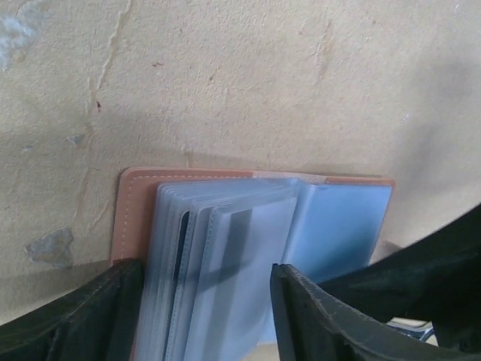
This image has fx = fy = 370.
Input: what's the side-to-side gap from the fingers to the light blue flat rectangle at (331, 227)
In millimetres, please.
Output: 62 mm right.
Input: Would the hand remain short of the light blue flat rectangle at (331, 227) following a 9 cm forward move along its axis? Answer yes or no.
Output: No.
